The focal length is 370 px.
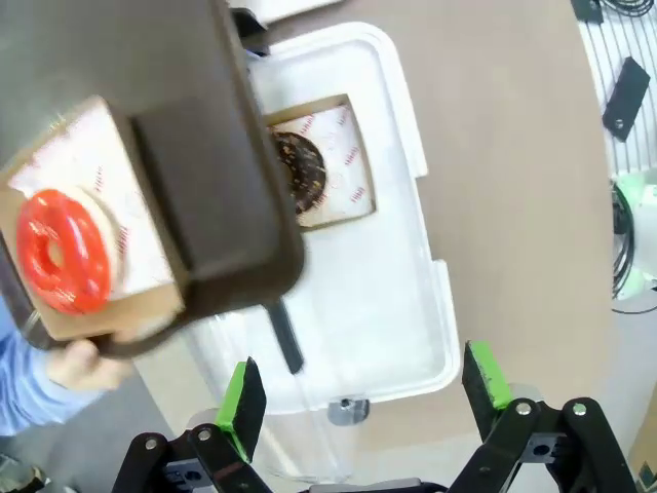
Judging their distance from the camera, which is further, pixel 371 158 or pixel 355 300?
pixel 355 300

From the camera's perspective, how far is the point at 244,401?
118 mm

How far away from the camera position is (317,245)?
0.434 m

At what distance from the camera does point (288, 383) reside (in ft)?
1.628

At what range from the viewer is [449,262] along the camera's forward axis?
0.429 meters

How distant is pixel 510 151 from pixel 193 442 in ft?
1.372

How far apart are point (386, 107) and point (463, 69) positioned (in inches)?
3.99

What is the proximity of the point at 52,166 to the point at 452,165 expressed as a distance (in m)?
0.379

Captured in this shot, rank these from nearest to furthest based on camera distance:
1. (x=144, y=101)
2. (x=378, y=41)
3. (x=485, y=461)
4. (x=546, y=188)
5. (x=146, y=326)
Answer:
(x=485, y=461) < (x=144, y=101) < (x=146, y=326) < (x=378, y=41) < (x=546, y=188)

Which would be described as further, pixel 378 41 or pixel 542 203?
pixel 542 203

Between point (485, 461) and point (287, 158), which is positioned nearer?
point (485, 461)

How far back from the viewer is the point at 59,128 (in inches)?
6.99

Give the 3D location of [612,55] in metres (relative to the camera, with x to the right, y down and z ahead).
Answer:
(0.485, -0.334, 0.434)

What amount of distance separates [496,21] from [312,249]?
0.349m

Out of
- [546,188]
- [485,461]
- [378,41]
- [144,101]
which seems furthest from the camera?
[546,188]

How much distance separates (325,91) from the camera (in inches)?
14.63

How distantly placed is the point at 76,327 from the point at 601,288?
59.4 centimetres

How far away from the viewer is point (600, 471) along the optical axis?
6.0 centimetres

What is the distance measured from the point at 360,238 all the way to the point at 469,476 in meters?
0.362

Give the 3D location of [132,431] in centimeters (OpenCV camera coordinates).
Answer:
(-119.2, 110.2, 187.2)

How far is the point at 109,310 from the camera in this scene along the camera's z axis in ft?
0.696

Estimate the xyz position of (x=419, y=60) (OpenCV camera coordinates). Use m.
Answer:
(0.100, -0.210, 0.363)

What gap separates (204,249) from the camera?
21.1 cm
